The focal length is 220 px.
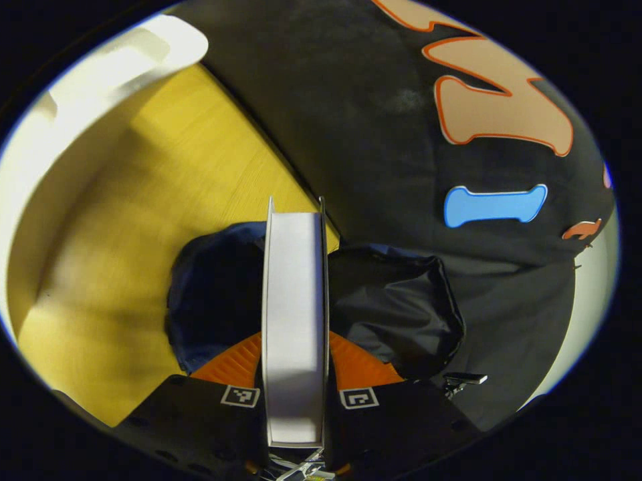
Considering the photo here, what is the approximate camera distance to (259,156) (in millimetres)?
376

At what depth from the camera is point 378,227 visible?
22.85 inches

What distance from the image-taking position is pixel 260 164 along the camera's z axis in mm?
381

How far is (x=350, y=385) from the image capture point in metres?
0.073

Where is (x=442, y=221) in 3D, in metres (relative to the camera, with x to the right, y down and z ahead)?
(0.307, -0.055, 0.477)

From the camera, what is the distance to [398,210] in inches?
19.06

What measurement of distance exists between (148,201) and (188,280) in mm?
123

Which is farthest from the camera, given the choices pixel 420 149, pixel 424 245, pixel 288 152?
pixel 424 245

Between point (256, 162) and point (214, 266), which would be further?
point (256, 162)

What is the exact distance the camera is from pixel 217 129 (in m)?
0.279

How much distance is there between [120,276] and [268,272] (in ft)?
0.669

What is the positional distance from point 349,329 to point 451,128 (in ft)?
1.228

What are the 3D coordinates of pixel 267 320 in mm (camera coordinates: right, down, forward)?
(-27, 47, 102)

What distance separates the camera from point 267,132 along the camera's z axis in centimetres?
37.9

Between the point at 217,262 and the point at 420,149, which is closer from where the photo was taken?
the point at 217,262

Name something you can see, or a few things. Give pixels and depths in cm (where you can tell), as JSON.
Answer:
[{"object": "white book", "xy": [293, 320], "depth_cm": 10.3}, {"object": "open schoolbag", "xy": [394, 308]}]

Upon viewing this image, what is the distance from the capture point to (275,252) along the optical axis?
0.396ft

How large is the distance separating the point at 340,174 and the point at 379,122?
0.541 ft
